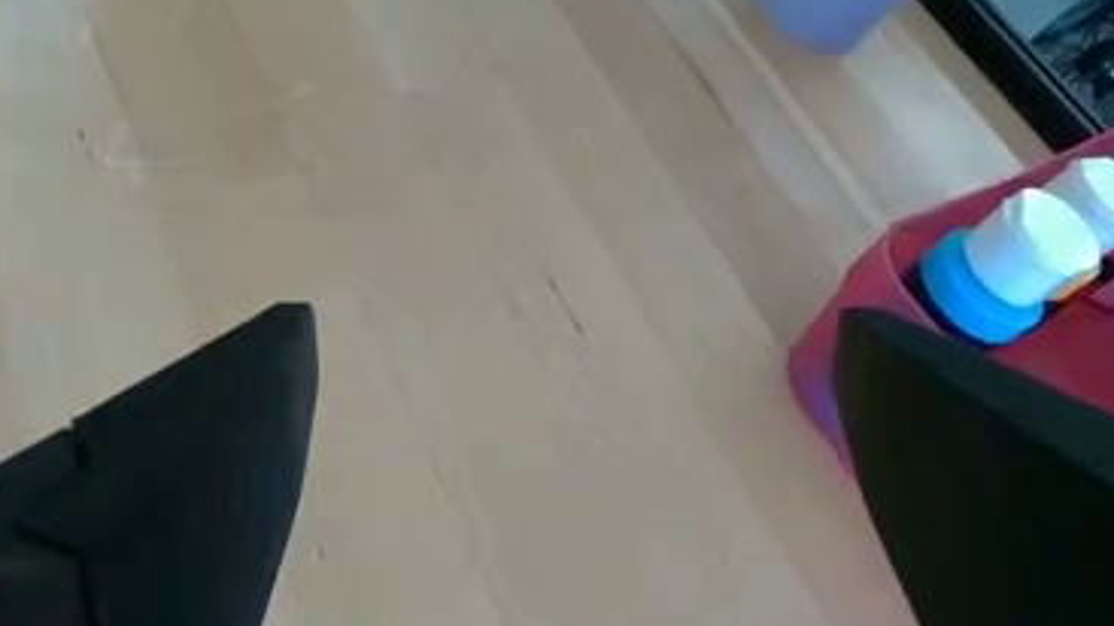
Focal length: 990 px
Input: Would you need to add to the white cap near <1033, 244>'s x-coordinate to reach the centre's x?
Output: No
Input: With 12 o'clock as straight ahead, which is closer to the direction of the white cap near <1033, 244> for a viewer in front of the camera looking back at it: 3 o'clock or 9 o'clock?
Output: 9 o'clock
